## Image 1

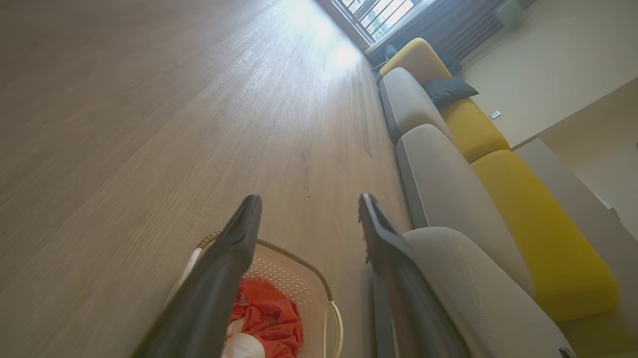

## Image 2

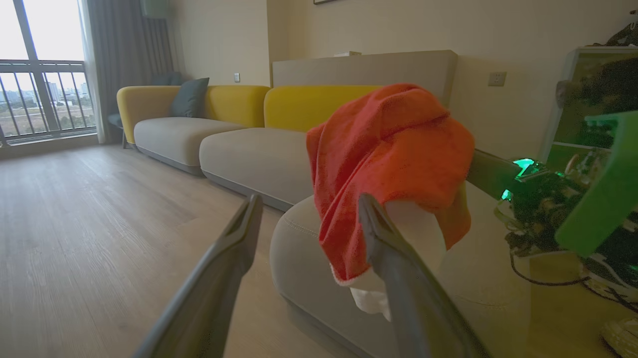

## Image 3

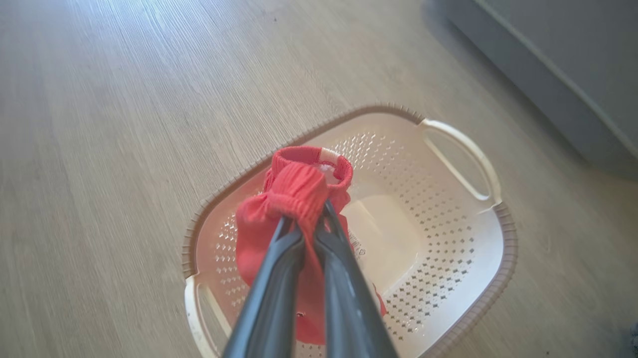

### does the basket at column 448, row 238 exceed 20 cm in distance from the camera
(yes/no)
Yes

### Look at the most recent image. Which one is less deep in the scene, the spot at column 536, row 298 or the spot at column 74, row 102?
The spot at column 536, row 298

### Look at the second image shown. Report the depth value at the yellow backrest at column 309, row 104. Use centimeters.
170.7 cm

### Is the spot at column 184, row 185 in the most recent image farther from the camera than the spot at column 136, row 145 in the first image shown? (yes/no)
No

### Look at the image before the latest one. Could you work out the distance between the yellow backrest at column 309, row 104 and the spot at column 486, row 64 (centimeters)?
118.6 cm

